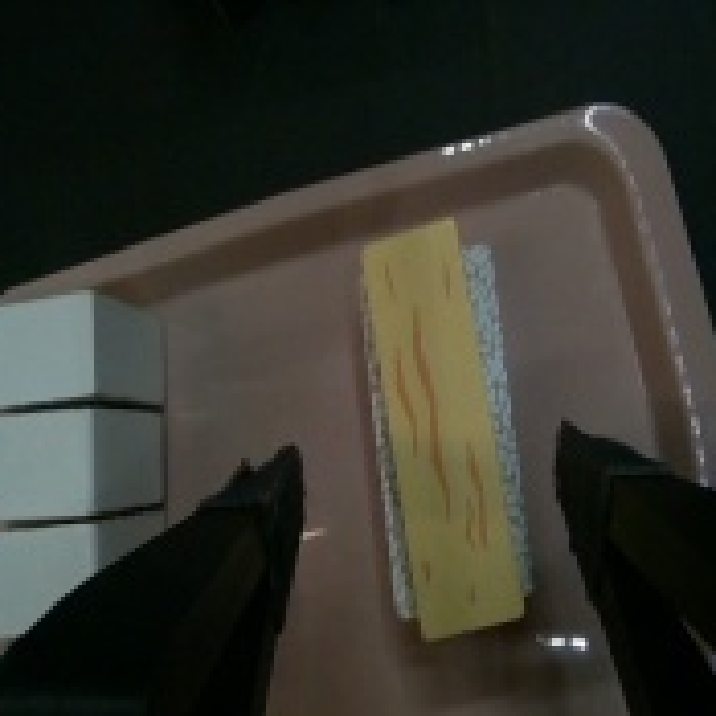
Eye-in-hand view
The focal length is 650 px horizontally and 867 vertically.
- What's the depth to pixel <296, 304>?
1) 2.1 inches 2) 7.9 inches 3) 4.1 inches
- 2
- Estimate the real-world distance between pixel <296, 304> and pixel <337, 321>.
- 0.5 inches
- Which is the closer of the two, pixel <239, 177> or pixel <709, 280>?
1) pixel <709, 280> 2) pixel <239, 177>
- 1
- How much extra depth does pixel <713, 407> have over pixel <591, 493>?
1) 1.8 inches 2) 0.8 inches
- 1
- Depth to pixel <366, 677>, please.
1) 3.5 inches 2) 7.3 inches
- 2
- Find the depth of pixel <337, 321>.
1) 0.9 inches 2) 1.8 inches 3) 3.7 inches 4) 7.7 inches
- 4
